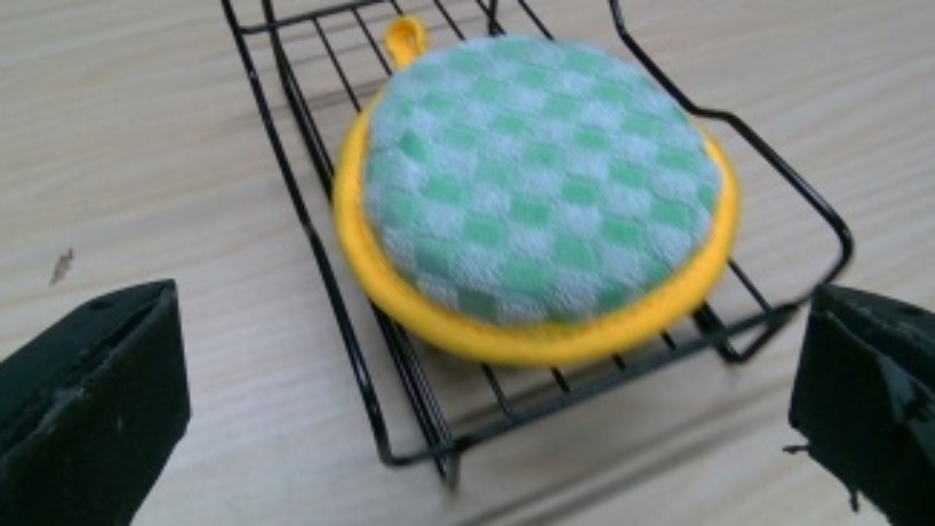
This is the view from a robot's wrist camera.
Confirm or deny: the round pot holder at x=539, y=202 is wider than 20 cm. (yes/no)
no

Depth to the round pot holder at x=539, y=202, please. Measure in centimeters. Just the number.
16.8

